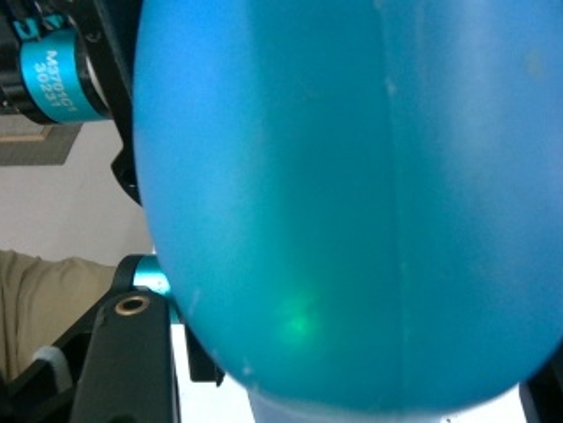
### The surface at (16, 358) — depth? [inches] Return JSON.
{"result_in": 14.8}

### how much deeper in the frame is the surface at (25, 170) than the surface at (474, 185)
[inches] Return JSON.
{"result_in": 51.1}

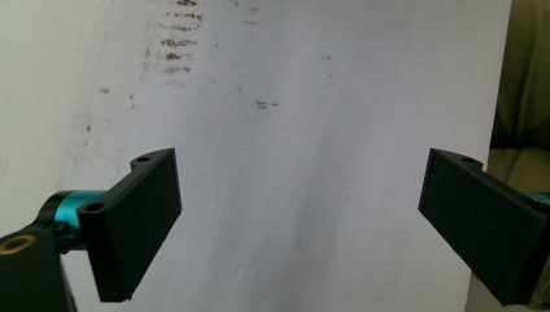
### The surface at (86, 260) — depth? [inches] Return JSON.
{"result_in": 8.3}

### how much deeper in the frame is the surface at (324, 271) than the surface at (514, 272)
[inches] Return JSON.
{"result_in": 5.1}

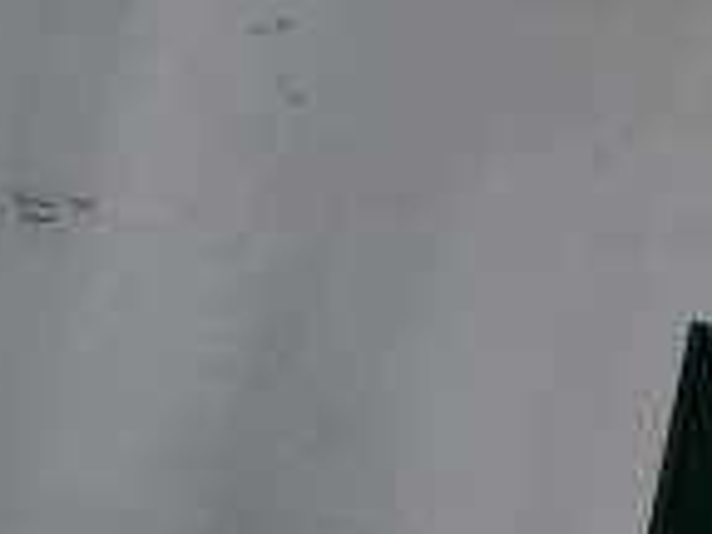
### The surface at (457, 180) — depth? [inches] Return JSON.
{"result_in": 8.6}

